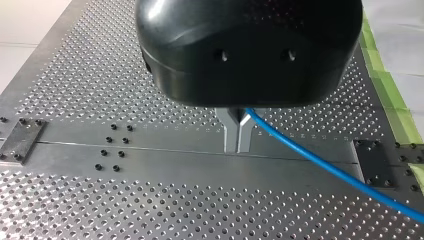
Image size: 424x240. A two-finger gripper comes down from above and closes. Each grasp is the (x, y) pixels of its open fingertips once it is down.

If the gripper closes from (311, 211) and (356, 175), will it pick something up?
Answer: Yes

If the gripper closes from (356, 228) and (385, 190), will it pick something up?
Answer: Yes

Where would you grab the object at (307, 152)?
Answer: [[328, 219], [358, 178]]

